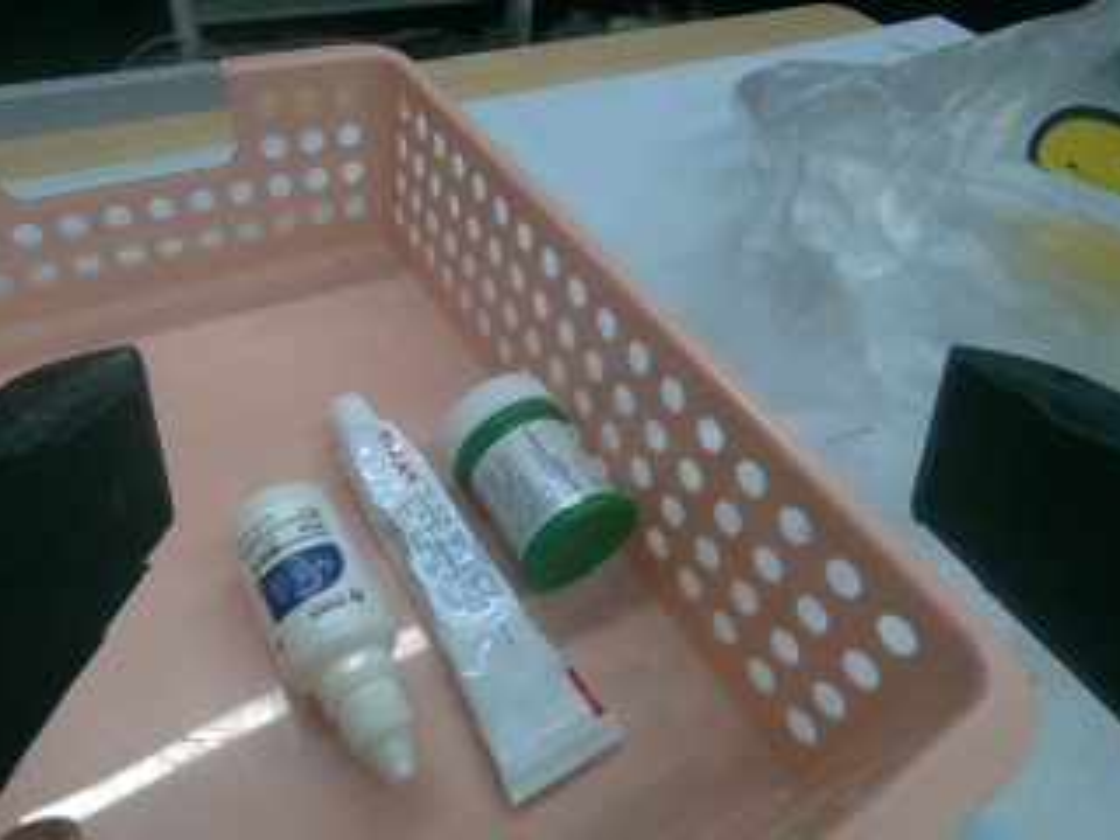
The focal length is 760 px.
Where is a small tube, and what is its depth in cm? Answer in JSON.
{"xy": [547, 726], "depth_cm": 19.5}
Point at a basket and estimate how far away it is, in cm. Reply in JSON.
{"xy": [320, 267], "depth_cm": 32.0}
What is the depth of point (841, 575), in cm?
16.3
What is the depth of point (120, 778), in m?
0.183
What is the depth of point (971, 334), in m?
0.329
